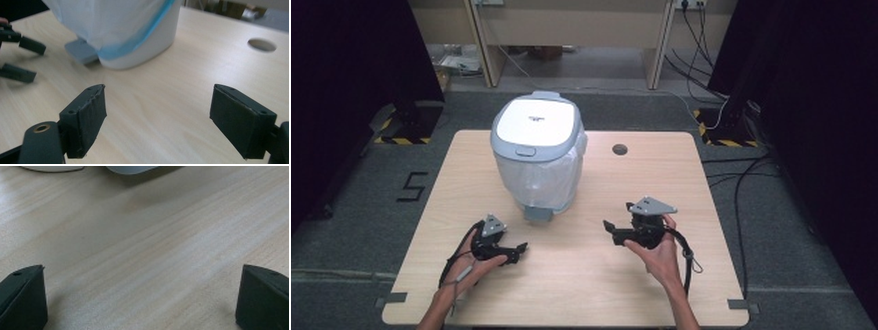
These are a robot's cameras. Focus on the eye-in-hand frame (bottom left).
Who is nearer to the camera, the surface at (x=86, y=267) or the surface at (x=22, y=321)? the surface at (x=22, y=321)
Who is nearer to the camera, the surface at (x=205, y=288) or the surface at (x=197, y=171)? the surface at (x=205, y=288)
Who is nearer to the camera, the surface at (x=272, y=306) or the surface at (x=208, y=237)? the surface at (x=272, y=306)
